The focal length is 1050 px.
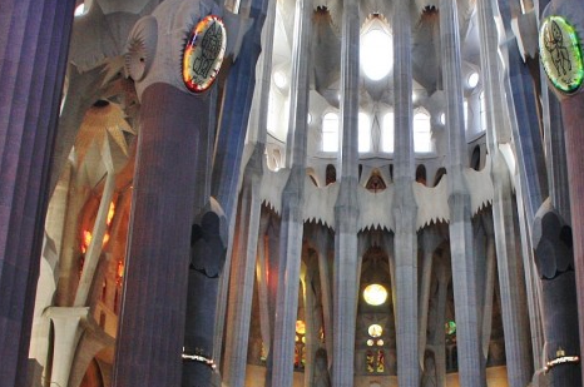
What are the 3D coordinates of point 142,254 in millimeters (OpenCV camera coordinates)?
(-2307, 954, 16337)

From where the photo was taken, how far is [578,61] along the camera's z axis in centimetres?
1617

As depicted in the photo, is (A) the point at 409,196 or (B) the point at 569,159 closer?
(B) the point at 569,159

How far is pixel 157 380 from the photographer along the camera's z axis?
607 inches

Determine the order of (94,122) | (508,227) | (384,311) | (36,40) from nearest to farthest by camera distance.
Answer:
1. (36,40)
2. (94,122)
3. (508,227)
4. (384,311)

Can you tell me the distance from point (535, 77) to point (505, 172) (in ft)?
25.1

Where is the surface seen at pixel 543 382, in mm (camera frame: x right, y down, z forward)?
(5530, 4155, 22729)

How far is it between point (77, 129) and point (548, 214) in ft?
29.4

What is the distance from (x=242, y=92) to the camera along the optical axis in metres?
22.2

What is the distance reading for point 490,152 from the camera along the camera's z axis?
30.0m

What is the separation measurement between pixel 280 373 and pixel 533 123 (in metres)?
11.0

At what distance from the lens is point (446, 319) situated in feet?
110

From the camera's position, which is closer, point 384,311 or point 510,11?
point 510,11

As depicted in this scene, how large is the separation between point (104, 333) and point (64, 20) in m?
12.7

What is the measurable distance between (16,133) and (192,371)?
857cm

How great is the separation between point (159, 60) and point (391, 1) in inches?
718

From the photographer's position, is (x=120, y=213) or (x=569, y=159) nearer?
(x=569, y=159)

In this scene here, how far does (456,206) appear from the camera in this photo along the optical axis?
3065cm

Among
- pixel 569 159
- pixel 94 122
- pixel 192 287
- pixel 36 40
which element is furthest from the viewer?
pixel 94 122

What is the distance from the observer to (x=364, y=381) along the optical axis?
3278 cm

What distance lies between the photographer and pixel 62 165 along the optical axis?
2126 centimetres

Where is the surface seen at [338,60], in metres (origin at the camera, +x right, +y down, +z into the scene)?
(1.62, -4.51, 36.39)

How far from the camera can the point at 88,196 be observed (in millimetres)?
24416
